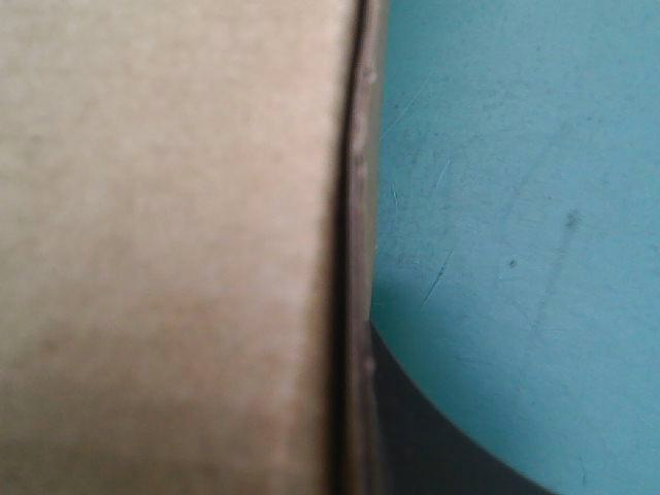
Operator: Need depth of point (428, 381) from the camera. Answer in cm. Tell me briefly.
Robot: Looking through the camera, point (428, 381) is about 26.5 centimeters away.
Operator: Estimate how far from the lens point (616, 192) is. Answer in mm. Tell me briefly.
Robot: Point (616, 192) appears at a camera distance of 264 millimeters.
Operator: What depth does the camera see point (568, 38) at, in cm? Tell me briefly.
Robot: Point (568, 38) appears at a camera distance of 29.0 centimeters.
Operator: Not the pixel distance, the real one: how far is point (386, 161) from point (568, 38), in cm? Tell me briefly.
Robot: As the crow flies, point (386, 161) to point (568, 38) is 12.2 centimeters.
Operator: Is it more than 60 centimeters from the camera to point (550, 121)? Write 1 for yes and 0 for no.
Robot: 0
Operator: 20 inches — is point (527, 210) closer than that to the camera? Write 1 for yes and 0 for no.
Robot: 1
